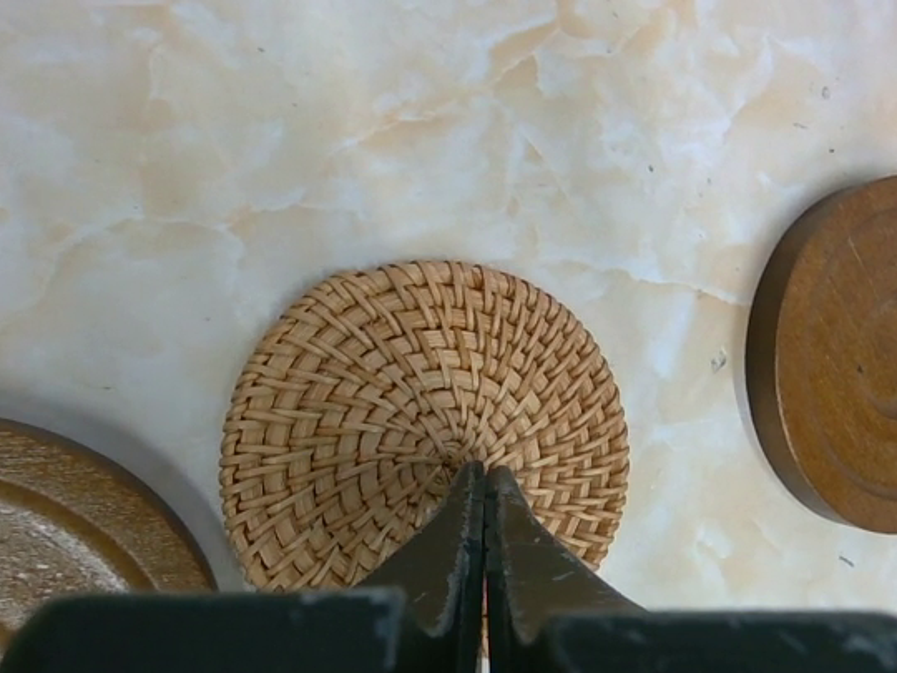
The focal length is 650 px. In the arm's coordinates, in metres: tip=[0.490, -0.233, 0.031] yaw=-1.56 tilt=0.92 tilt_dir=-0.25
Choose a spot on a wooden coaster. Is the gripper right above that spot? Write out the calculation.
Wooden coaster: pixel (882, 353)
Where the gripper would land: (473, 478)
Error right in the picture ≈ 0.130 m
Error up in the picture ≈ 0.034 m
Picture right, in the arm's axes = (cos(yaw), sin(yaw)) = (cos(-1.56), sin(-1.56)) = (0.011, -1.000)
Picture up, in the arm's axes = (-sin(yaw), cos(yaw)) = (1.000, 0.011)
Move = error right * picture right + error up * picture up = 0.130 * (0.011, -1.000) + 0.034 * (1.000, 0.011) = (0.035, -0.130) m
Target = tip + move = (0.490, -0.233) + (0.035, -0.130) = (0.525, -0.363) m
Distance to move = sqrt(0.035^2 + (-0.130)^2) = 0.135 m
Lined up (within 0.02 m)? 0.135 >= 0.02, so no
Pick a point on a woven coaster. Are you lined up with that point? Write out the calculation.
Woven coaster: pixel (392, 399)
Where the gripper would land: (473, 478)
Error right in the picture ≈ -0.022 m
Error up in the picture ≈ 0.019 m
Picture right, in the arm's axes = (cos(yaw), sin(yaw)) = (cos(-1.56), sin(-1.56)) = (0.011, -1.000)
Picture up, in the arm's axes = (-sin(yaw), cos(yaw)) = (1.000, 0.011)
Move = error right * picture right + error up * picture up = -0.022 * (0.011, -1.000) + 0.019 * (1.000, 0.011) = (0.019, 0.022) m
Target = tip + move = (0.490, -0.233) + (0.019, 0.022) = (0.509, -0.211) m
Distance to move = sqrt(0.019^2 + 0.022^2) = 0.029 m
Lined up (within 0.02 m)? 0.029 >= 0.02, so no
